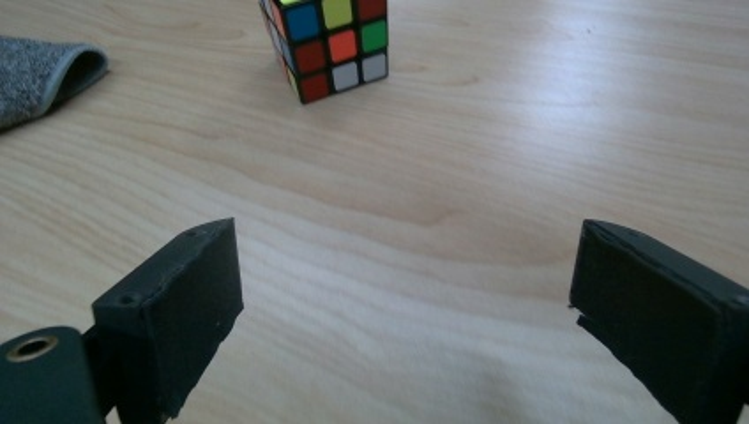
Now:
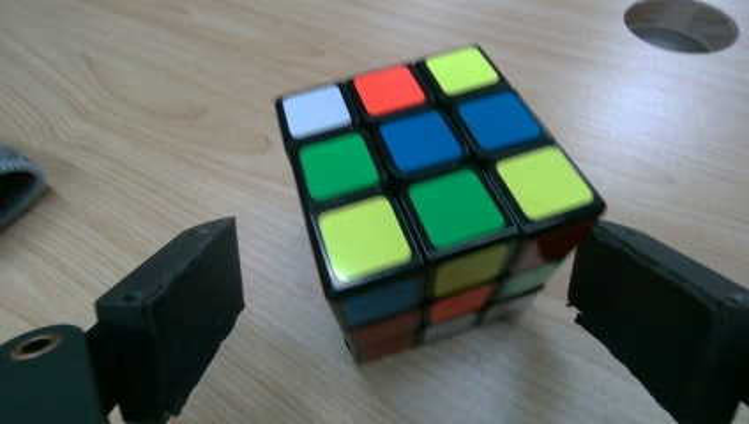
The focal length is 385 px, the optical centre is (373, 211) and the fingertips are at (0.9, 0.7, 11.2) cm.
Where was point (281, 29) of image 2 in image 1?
out of view
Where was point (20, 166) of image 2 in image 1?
[89, 48]
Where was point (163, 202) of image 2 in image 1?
[184, 64]
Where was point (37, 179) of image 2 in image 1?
[101, 57]
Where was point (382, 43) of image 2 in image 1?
out of view
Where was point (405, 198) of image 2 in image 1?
out of view
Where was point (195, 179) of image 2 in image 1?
[201, 52]
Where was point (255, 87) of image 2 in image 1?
[228, 9]
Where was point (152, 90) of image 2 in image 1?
[160, 17]
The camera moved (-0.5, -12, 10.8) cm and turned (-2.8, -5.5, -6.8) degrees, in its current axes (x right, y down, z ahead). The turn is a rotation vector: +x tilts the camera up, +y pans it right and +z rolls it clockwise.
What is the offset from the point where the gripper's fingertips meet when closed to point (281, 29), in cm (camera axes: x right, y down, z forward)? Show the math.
In image 1: out of view, so can't triangulate
Depth by eye ≈ 21.3 cm
Right of the camera = (x − centre x) × depth ÷ focal length = (281 − 373) × 21.3 ÷ 385 = -5.1 cm
Down from the camera = (y − centre y) × depth ÷ focal length = (29 − 211) × 21.3 ÷ 385 = -10.1 cm
Offset = (right, down, depth) − fingertips = (-5.1, -10.1, 21.3) − (0.9, 0.7, 11.2) = (-6.0, -10.8, 10.1) cm
Would the fingertips close on that exact spot? no
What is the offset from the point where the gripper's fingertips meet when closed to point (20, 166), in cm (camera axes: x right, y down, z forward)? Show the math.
In image 1: (89, 48)
Lens distortion: small
Without the rotation = (89, 48) rotated by (2.8, 5.5, 6.8) degrees = (158, 7)
Disparity in y = 7 − 166 = -159 px
Pixels from centre = 7 − 211 = -204 px
Depth = (focal length × move down − pixels from centre × move ahead) ÷ disparity = (385 × (-12) − (-204) × 10.8) ÷ (-159) = (-4620 − (-2203.2)) ÷ (-159) = -2416.8 ÷ (-159) = 15.2 cm
Right of the camera ≈ -14.1 cm
Down from the camera ≈ -1.8 cm
Offset = (right, down, depth) − fingertips = (-14.1, -1.8, 15.2) − (0.9, 0.7, 11.2) = (-15.0, -2.5, 4.0) cm
Would the fingertips close on that exact spot? no
